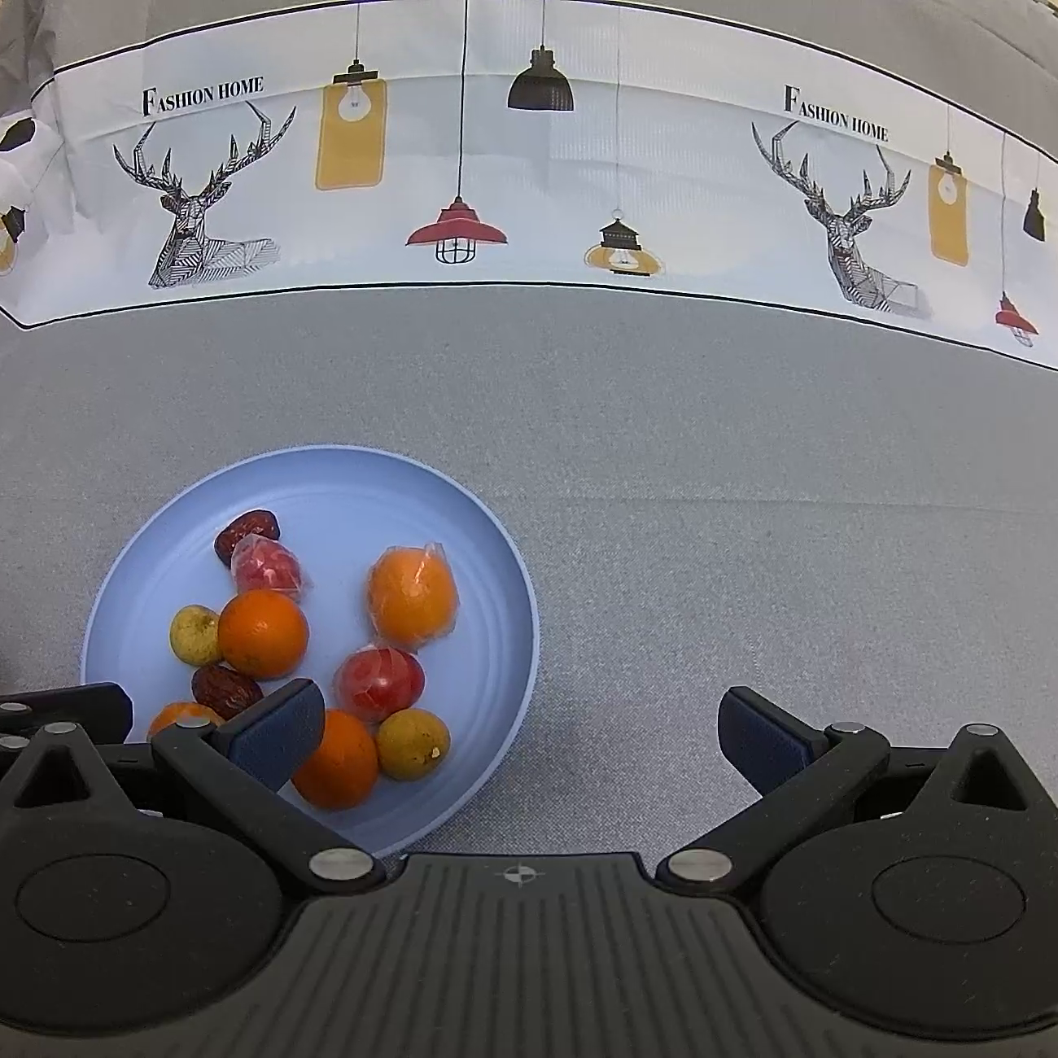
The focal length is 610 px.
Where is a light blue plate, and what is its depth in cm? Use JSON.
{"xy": [344, 504], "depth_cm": 29.0}
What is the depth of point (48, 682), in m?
0.227
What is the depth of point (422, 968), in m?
0.043
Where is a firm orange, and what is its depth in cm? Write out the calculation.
Location: (412, 582)
Opposite edges: (403, 547), (420, 644)
Apparent size = sqrt((420 - 403)^2 + (644 - 547)^2) = 98 px
Actual size ≈ 4.0 cm
Distance from the camera = focal length * actual size / apparent size = 610 * 4.0 / 98 = 24.9 cm
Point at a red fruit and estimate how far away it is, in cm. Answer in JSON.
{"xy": [380, 681], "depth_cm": 22.1}
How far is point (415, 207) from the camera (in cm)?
45.9
